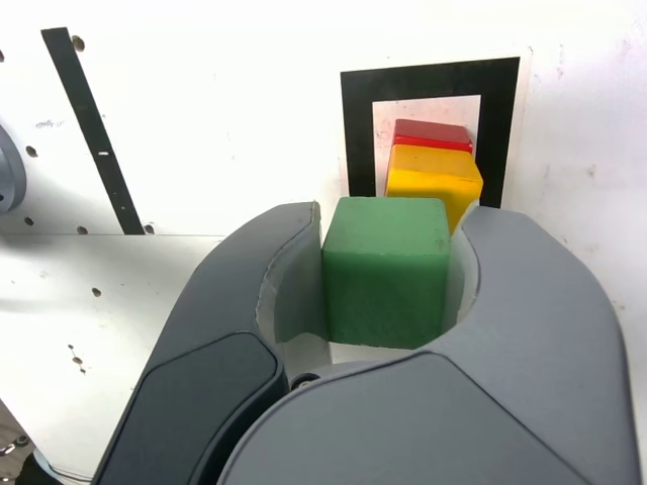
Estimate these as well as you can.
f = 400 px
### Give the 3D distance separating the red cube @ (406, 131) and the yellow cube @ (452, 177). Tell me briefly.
Approximately 0.057 m.

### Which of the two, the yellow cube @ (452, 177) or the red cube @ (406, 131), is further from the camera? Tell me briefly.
the red cube

